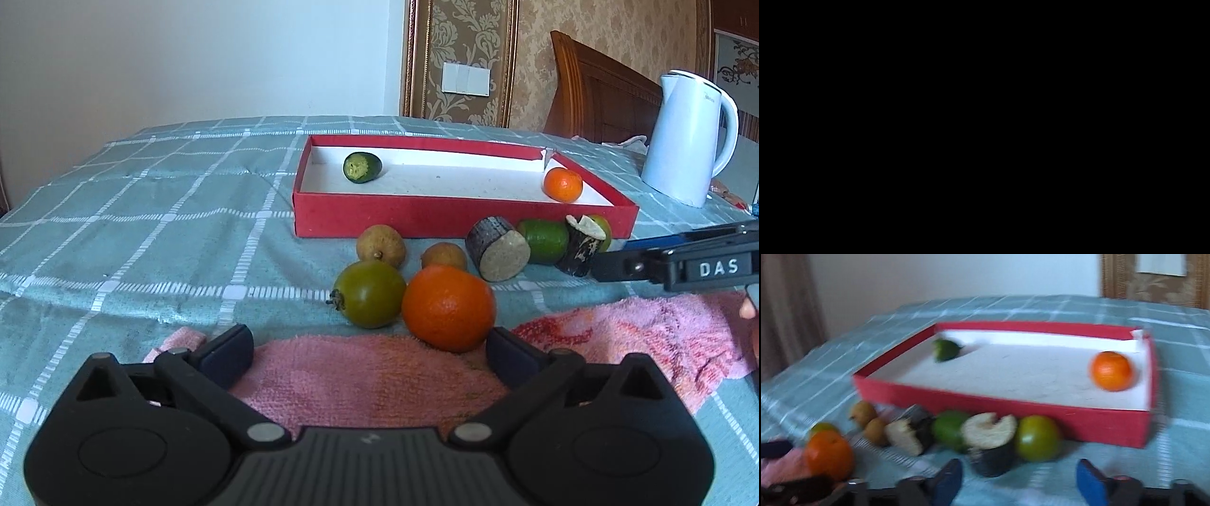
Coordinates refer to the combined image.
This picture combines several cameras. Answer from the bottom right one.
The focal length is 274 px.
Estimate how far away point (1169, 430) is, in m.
0.208
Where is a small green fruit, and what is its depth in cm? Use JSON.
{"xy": [945, 348], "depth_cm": 35.1}
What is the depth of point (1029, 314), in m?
0.522
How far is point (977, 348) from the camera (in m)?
0.385
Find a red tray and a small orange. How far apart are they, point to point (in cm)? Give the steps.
Red tray: pixel (1095, 416), depth ≈ 18.8 cm
Small orange: pixel (1112, 370), depth ≈ 25.1 cm
Gap in the image plane ≈ 5.3 cm
Depth gap = 25.1 − 18.8 = 6.3 cm
Distance = √(gap in the image plane² + depth gap²) = √(5.3² + 6.3²) = 8.2 cm
